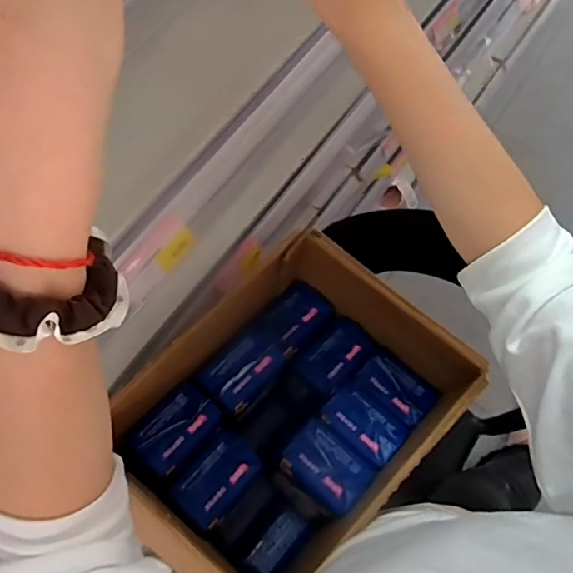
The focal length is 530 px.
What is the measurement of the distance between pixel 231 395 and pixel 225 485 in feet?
0.290

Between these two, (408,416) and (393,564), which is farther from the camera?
(408,416)

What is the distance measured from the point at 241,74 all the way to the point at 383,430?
380 mm

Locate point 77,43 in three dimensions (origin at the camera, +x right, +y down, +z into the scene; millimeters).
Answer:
(-63, -73, 158)

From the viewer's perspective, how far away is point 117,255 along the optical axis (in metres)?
0.384

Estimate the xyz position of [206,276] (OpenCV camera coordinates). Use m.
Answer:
(-0.089, -0.012, 0.589)

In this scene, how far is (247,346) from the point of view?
0.590 meters

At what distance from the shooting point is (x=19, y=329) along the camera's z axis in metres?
0.173

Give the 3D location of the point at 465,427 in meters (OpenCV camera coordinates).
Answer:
(0.298, 0.235, 0.880)

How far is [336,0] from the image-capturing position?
0.273 meters

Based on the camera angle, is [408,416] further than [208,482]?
Yes

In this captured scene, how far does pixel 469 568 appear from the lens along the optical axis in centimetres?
27.5

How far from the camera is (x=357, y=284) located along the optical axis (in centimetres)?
55.5

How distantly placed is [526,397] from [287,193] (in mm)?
352

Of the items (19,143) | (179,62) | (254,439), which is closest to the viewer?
(19,143)

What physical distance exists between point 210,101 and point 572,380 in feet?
1.166

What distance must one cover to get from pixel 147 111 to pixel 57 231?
0.322 metres

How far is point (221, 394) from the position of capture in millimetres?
548

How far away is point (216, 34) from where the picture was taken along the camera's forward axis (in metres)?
0.442

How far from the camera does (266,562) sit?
2.004 ft

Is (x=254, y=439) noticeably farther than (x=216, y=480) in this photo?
Yes

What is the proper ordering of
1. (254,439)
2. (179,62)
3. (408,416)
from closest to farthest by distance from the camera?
1. (179,62)
2. (408,416)
3. (254,439)

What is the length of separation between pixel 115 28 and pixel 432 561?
0.292 metres
